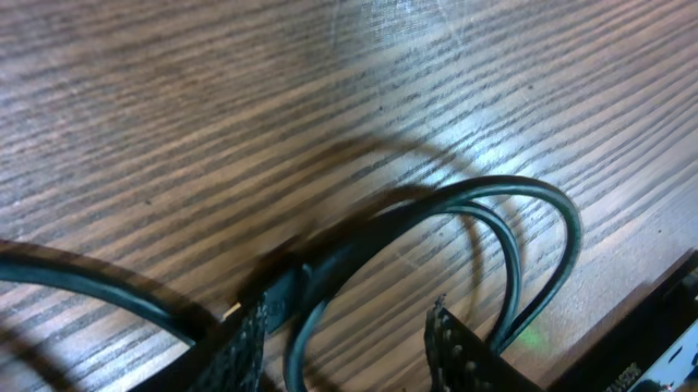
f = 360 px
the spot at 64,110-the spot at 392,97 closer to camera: spot at 64,110
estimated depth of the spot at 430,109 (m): 0.11
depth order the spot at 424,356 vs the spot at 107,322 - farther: spot at 424,356
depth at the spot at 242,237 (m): 0.10
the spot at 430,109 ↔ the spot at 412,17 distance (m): 0.03
